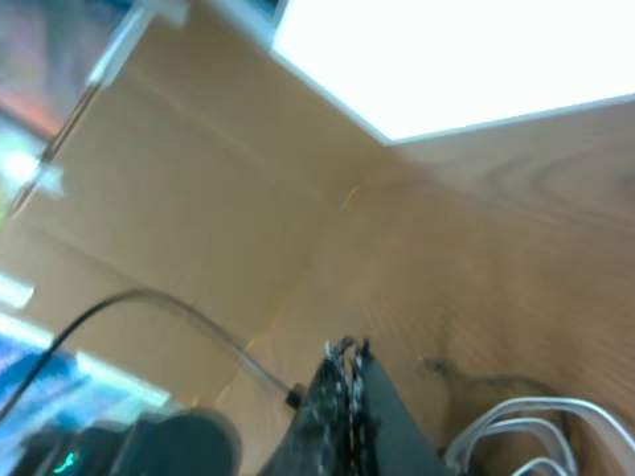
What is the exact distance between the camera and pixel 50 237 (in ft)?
3.050

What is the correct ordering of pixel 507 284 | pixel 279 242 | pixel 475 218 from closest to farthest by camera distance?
pixel 507 284 < pixel 475 218 < pixel 279 242

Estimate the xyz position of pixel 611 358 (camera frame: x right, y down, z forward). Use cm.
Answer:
(20.1, 8.3, 28.3)

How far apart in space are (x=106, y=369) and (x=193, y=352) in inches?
7.69

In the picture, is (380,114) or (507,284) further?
(380,114)

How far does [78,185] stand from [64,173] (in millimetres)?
36

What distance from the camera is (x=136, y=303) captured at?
3.235 feet

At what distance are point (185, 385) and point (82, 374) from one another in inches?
8.95

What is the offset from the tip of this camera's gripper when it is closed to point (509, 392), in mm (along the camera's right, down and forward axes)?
(152, 90, 245)

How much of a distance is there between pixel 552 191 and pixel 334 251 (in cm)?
53.9

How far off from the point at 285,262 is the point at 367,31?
557 mm

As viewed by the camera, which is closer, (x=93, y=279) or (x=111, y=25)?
(x=111, y=25)

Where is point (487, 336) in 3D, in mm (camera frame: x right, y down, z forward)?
(160, 93, 397)

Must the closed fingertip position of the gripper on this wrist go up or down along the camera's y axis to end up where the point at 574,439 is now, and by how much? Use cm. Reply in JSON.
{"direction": "down", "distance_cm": 9.9}

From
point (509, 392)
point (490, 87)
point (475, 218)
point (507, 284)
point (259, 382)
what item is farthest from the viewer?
point (259, 382)

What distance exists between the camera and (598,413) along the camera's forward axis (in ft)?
0.890

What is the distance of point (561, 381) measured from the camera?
30.7cm

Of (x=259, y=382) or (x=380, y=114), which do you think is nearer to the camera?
(x=259, y=382)

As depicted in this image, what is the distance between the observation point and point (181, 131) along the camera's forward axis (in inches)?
37.12

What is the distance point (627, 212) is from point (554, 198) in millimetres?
87

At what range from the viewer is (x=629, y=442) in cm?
24.5

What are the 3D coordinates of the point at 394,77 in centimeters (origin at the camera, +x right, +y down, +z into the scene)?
(13.3, -27.5, 72.8)

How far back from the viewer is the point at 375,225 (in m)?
0.803

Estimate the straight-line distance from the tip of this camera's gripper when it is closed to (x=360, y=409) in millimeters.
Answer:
24

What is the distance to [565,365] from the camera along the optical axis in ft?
1.020

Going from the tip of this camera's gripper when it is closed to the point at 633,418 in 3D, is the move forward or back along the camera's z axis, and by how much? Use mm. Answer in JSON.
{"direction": "forward", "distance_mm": 157}

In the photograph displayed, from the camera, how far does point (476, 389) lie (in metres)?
0.372
